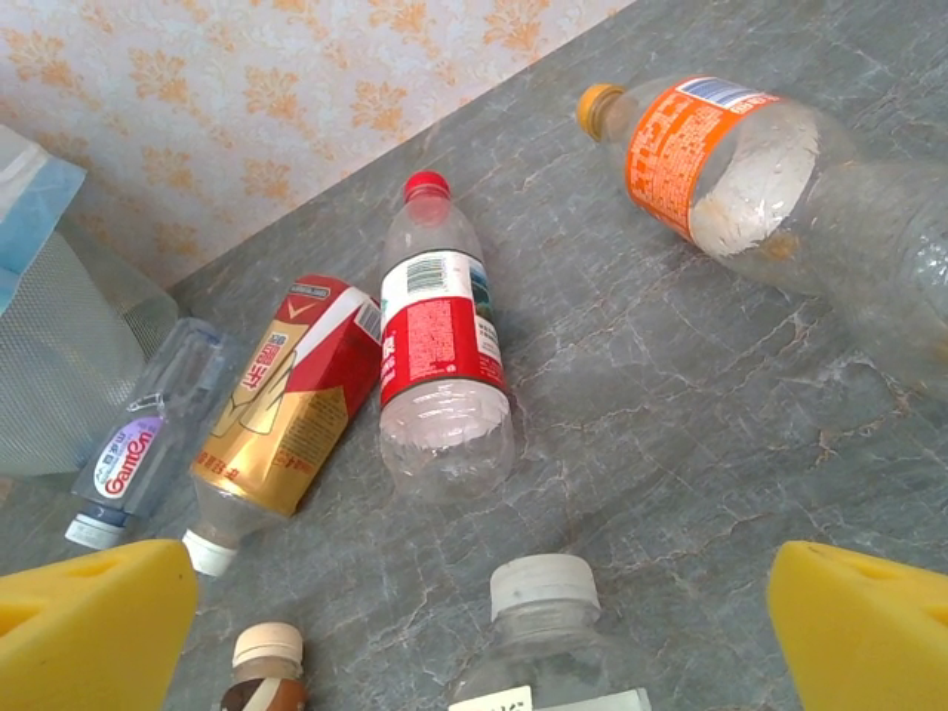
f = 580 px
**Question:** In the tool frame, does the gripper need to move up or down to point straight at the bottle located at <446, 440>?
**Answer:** In the gripper frame, the vertical direction toward the bottle located at <446, 440> is down.

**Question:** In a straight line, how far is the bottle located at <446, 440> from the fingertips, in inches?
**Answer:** The gap between the jaw tips and the bottle located at <446, 440> is about 6.4 inches.

